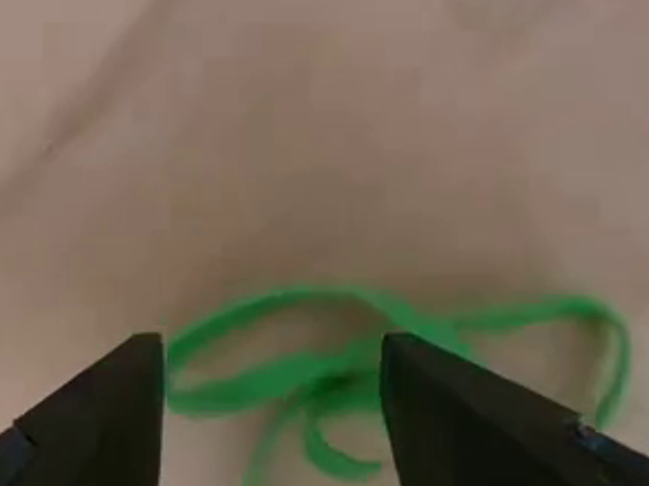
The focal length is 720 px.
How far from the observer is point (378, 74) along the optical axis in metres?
0.111

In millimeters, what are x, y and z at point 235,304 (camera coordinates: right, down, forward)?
(-14, 10, 114)

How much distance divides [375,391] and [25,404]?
0.190ft

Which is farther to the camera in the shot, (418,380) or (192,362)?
(192,362)

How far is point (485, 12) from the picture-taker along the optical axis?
0.363 feet

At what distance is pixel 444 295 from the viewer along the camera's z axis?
0.388ft

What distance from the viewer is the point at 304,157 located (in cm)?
11.2

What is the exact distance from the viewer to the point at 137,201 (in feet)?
0.362

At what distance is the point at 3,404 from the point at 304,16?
3.11 inches

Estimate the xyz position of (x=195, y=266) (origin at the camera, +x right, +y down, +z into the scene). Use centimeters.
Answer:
(-2.1, 0.4, 11.3)

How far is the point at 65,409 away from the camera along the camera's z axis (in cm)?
7.3

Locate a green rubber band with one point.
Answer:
(349, 364)

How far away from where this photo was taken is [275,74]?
0.109m

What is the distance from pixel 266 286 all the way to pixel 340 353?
0.016 meters

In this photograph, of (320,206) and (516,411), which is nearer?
(516,411)

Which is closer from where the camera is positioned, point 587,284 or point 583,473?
point 583,473

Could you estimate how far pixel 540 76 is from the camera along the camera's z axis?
0.372 feet
